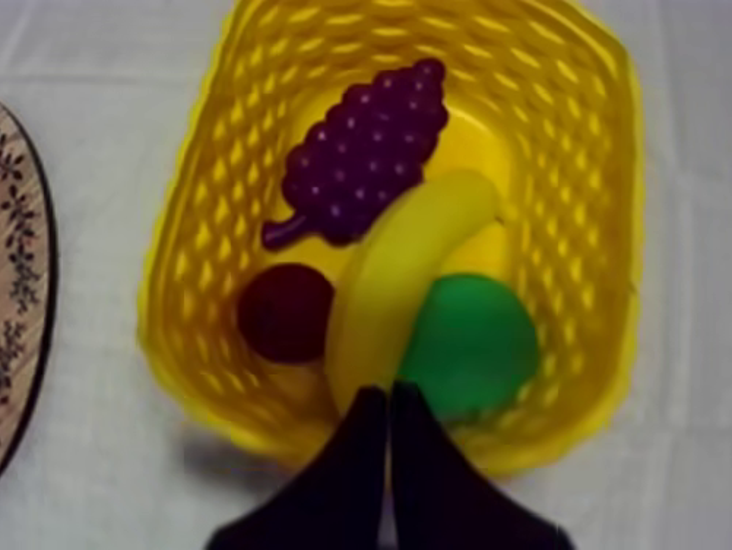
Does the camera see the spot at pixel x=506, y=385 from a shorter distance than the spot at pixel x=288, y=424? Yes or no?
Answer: no
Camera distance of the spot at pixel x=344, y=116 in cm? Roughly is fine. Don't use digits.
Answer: twenty-six centimetres
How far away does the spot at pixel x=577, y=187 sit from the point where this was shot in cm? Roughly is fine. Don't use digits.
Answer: twenty-six centimetres
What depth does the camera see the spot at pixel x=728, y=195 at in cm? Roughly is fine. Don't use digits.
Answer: thirty-two centimetres
